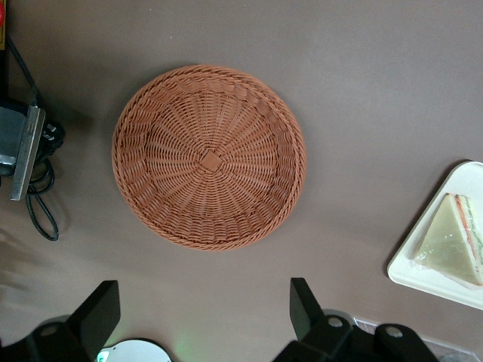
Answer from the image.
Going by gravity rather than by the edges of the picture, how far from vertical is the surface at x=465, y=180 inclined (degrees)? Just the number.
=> 88
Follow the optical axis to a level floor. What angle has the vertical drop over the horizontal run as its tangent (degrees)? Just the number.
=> 68
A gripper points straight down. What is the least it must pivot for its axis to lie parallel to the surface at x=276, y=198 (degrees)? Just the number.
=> 27
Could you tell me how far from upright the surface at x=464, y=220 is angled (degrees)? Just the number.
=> 41
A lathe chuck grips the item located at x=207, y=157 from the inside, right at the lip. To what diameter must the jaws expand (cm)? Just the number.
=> 27.3
